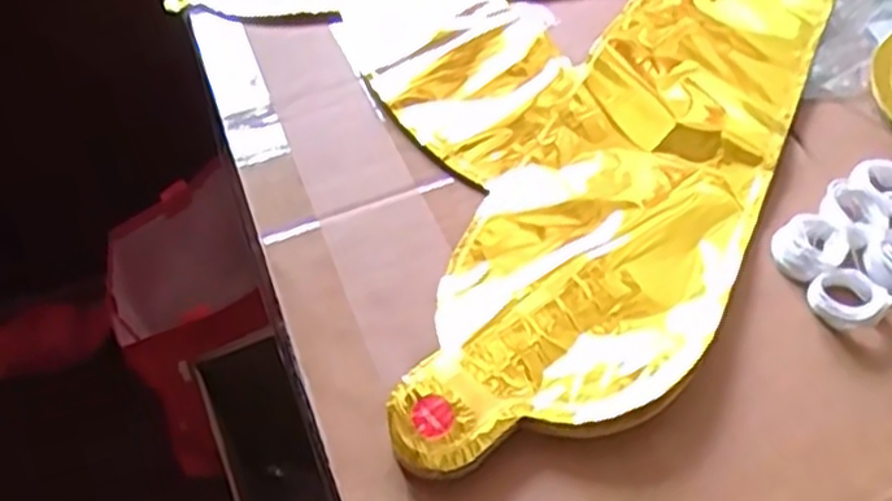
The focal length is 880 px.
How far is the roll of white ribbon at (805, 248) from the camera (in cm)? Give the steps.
Edge pixels: (770, 248), (849, 248)
Actual size ≈ 3.3 cm
Size in pixels = 849 − 770 = 79 px
Distance from the camera = focal length × actual size ÷ size in pixels = 880 × 3.3 ÷ 79 = 36.8 cm
